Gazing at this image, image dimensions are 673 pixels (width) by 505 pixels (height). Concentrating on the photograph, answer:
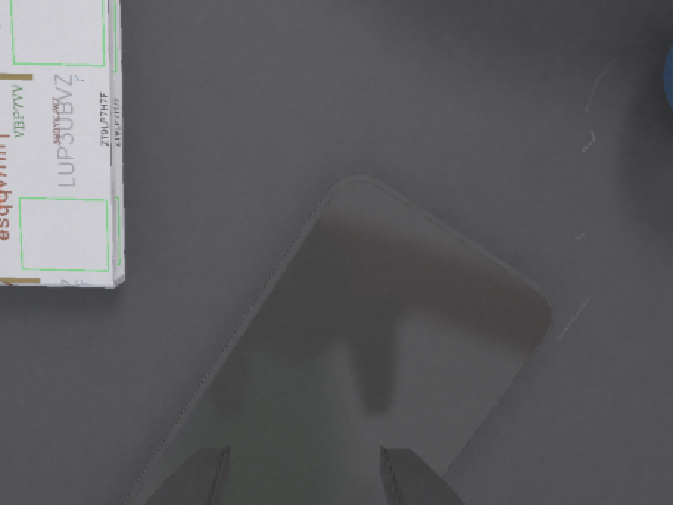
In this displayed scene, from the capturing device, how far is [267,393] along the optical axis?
16.4cm

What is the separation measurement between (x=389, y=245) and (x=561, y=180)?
54 millimetres

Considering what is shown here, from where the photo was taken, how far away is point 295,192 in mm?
163

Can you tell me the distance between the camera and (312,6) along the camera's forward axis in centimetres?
15.5

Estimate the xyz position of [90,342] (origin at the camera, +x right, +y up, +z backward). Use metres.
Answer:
(-0.074, -0.027, -0.167)

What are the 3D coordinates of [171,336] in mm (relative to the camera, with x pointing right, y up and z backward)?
(-50, -25, -168)

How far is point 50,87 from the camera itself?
0.470ft

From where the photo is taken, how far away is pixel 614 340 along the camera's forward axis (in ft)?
0.582

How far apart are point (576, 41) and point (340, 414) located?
0.411ft

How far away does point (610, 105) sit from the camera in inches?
6.52

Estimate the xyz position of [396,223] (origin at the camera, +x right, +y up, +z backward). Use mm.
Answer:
(17, 8, -159)

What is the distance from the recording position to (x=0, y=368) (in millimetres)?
166

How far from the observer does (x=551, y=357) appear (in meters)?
0.177

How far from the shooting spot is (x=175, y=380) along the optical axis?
6.71 inches
